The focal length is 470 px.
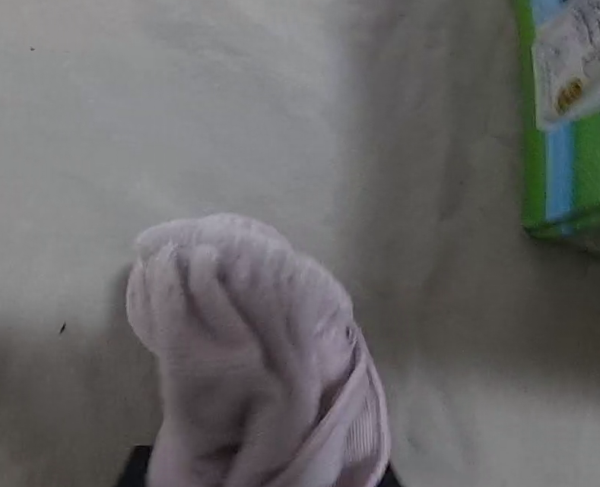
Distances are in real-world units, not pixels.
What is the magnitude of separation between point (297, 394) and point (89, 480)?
5.5cm

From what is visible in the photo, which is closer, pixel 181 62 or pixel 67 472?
pixel 67 472

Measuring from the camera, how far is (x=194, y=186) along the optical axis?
104 millimetres

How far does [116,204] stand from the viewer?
10.1 cm

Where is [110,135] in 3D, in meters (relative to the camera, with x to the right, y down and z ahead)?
(-0.044, -0.027, 0.104)

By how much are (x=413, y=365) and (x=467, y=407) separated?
18mm

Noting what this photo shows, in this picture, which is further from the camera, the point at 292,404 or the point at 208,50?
the point at 208,50

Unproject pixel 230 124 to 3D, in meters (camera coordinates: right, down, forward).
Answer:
(-0.016, -0.029, 0.109)

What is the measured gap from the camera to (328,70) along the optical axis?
4.57 inches

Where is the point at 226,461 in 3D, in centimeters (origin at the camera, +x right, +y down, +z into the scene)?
(-1.3, 3.9, 7.7)

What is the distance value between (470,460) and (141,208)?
3.87 inches

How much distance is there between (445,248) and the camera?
11.0 cm

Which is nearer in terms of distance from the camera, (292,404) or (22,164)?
(292,404)

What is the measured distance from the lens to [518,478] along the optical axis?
0.100m

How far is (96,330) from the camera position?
95 mm

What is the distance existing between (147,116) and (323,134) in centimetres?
4.2

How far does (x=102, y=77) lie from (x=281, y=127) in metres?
0.048

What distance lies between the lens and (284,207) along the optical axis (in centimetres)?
10.6

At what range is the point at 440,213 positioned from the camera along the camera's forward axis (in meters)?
0.112

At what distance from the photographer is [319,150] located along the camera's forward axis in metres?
0.110
